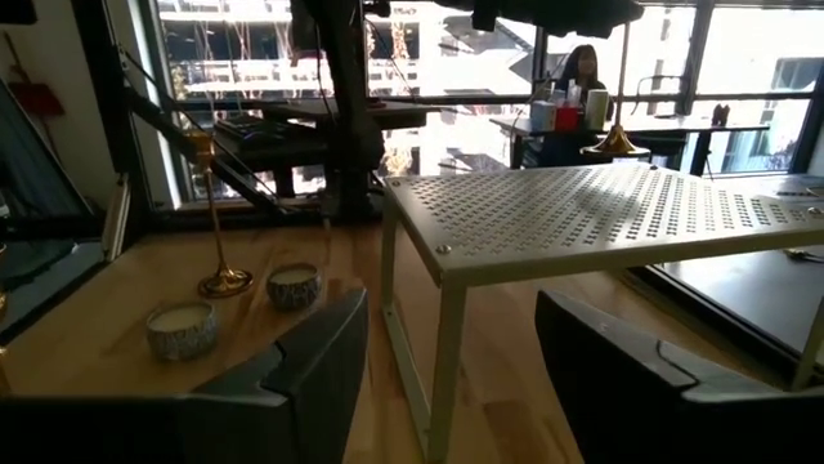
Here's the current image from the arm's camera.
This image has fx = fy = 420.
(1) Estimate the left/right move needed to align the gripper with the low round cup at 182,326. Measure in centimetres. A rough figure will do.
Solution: left 24
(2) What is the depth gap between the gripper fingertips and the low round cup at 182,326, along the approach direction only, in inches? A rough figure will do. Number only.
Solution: 10
